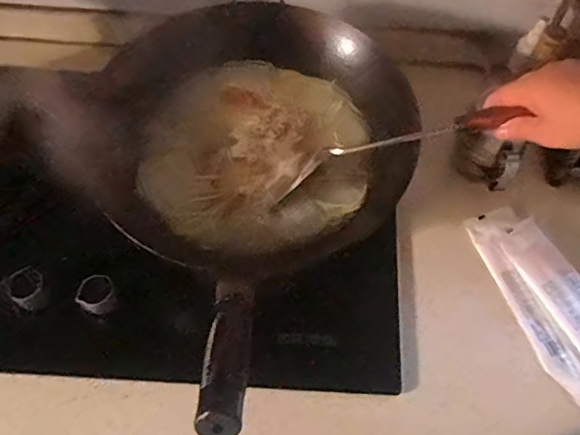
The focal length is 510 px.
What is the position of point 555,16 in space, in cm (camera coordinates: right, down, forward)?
(37.0, -28.0, 67.6)

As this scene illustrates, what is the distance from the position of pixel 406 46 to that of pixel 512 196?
0.961ft

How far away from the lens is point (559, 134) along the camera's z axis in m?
0.404

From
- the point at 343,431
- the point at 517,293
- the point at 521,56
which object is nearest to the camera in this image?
the point at 343,431

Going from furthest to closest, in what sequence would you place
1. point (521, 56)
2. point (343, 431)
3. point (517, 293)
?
1. point (521, 56)
2. point (517, 293)
3. point (343, 431)

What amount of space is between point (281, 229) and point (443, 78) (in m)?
0.418

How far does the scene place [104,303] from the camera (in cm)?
57.7

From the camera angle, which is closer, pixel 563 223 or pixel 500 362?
pixel 500 362

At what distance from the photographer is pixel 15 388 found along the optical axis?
1.855 feet

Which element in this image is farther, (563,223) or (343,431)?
(563,223)

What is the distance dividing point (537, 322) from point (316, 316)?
0.852 ft

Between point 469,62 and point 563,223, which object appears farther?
point 469,62

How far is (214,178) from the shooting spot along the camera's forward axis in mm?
574

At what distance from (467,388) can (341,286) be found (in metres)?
0.178

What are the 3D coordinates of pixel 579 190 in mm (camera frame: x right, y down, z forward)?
(389, -36, 659)

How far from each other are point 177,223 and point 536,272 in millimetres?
419

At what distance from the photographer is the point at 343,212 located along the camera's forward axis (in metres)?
0.562

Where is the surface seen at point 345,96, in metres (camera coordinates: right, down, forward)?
(0.071, -0.153, 0.636)

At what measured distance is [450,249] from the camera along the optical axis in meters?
0.631

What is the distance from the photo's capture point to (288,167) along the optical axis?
0.584 metres

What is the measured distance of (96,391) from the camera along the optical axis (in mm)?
560

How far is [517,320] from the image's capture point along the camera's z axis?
1.940ft

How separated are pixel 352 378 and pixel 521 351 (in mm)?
200
